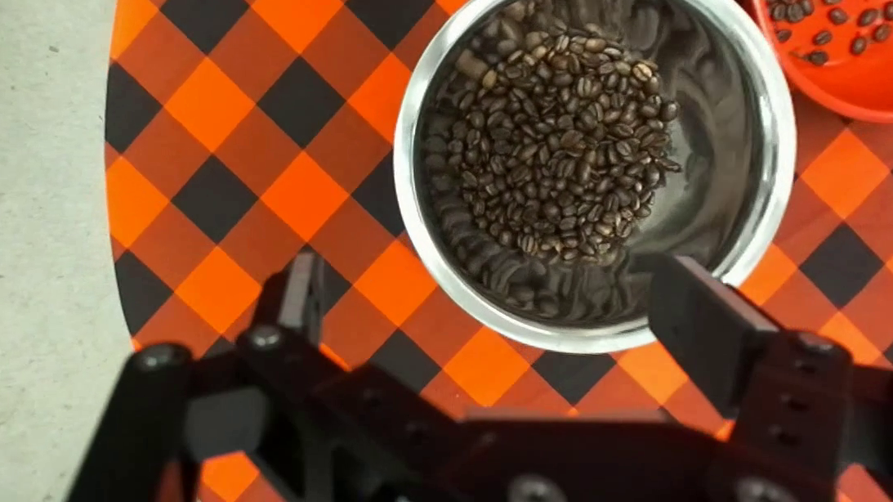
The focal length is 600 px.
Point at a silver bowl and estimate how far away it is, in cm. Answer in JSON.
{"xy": [666, 12], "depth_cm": 30.8}
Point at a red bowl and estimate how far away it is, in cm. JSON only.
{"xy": [862, 78], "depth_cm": 35.2}
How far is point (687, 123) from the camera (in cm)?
33.9
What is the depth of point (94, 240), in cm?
109.2
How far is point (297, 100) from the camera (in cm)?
36.6
